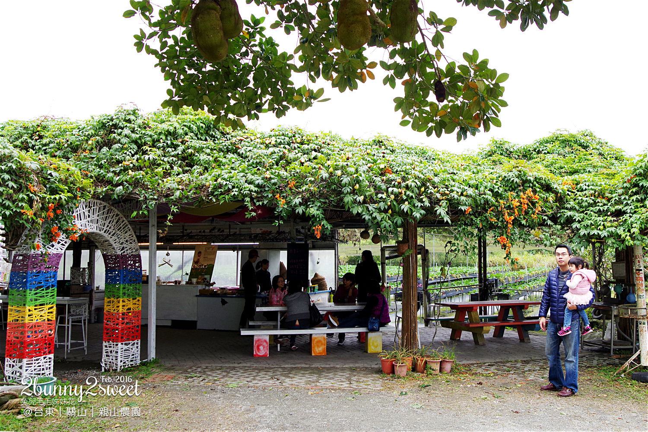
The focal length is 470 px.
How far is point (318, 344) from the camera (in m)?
7.805
